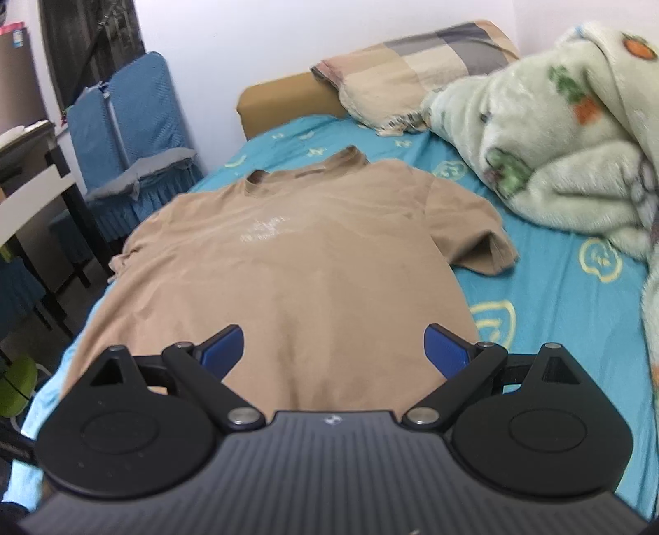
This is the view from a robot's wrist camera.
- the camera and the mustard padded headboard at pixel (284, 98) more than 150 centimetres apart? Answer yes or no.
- No
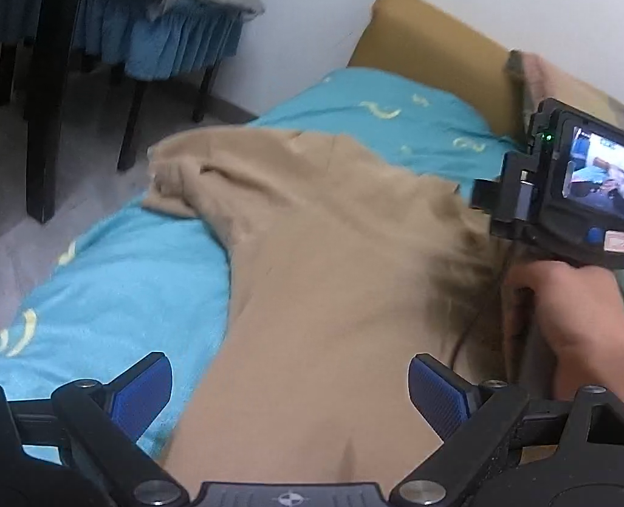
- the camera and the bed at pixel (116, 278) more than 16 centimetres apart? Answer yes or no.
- Yes
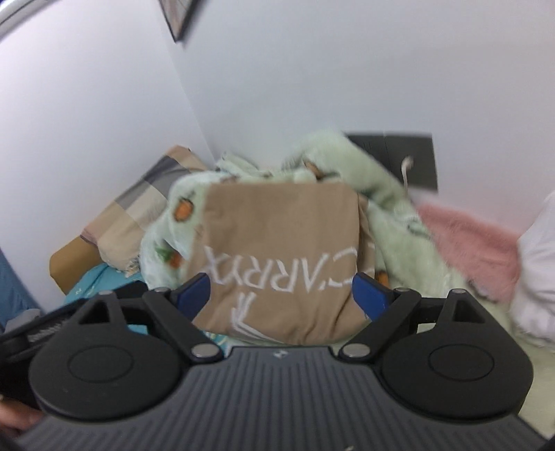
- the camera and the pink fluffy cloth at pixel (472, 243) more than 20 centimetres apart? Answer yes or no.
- Yes
